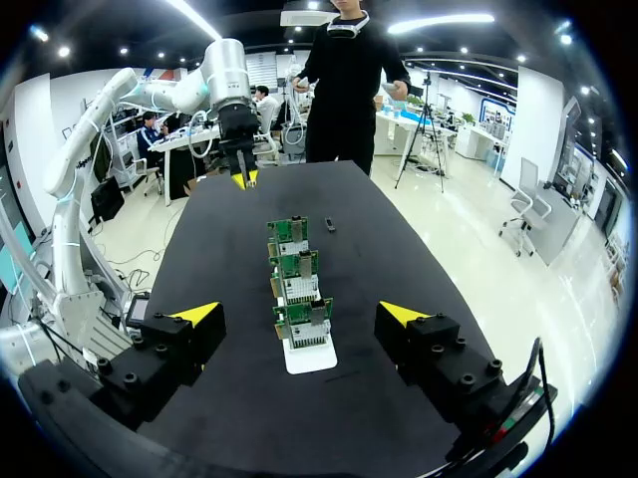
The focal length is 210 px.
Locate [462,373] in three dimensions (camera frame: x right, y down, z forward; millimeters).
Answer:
(51, 47, 43)

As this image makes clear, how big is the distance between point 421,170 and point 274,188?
2.770 meters

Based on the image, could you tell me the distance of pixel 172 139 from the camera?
5.935ft

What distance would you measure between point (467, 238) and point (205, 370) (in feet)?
7.042

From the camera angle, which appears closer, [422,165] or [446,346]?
[446,346]

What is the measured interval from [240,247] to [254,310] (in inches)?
7.18

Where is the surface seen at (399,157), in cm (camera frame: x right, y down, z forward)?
(145.4, -120.1, 298.7)

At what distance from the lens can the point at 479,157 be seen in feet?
11.014

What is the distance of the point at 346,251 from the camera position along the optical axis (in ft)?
1.545

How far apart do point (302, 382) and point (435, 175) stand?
314.7cm

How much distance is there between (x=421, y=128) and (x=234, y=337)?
8.772 ft

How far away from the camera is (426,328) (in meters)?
0.072

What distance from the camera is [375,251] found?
0.464m

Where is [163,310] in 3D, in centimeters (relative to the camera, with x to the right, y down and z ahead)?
(-30.9, 16.6, 35.4)

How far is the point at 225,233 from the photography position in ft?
1.769

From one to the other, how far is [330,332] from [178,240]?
0.478 meters

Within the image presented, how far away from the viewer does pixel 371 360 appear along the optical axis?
11.04 inches

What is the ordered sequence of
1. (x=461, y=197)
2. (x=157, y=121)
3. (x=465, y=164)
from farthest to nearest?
(x=465, y=164) > (x=157, y=121) > (x=461, y=197)

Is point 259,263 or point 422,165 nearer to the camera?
point 259,263

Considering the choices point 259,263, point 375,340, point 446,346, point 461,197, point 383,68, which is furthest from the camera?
point 461,197

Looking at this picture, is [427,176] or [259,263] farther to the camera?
[427,176]

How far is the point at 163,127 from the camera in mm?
2438

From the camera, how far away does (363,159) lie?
108.0cm
